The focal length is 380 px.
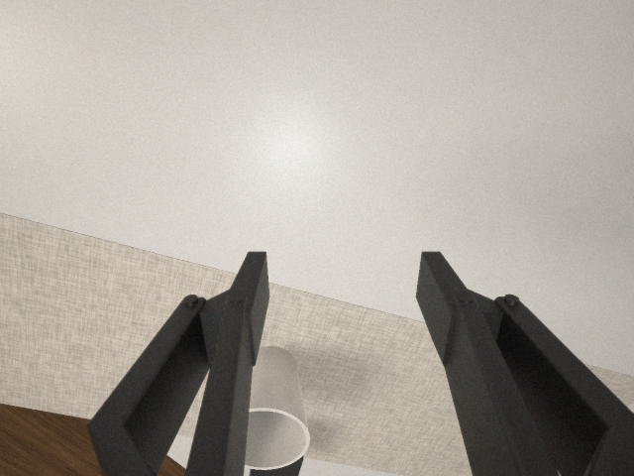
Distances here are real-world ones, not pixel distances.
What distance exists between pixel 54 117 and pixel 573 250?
411mm

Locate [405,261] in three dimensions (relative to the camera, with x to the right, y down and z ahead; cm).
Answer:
(7.5, 2.0, 32.3)

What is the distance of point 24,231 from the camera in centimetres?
29.8

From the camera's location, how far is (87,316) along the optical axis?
1.101 ft

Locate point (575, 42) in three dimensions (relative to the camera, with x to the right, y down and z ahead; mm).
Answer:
(170, -129, 253)

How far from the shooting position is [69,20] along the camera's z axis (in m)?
0.237

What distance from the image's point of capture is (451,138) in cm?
27.8

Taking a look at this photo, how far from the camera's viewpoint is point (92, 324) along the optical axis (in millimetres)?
340

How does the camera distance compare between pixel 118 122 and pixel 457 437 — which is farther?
pixel 457 437

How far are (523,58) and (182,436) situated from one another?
0.462 m

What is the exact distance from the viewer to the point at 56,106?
0.849 ft

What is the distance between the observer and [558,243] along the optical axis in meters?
0.321

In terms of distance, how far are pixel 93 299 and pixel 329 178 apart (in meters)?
0.226

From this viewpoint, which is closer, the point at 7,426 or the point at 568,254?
the point at 568,254

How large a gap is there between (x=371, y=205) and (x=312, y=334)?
0.443 ft

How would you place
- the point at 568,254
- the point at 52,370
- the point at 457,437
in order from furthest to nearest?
the point at 457,437, the point at 52,370, the point at 568,254

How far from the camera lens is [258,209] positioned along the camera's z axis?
0.976 ft
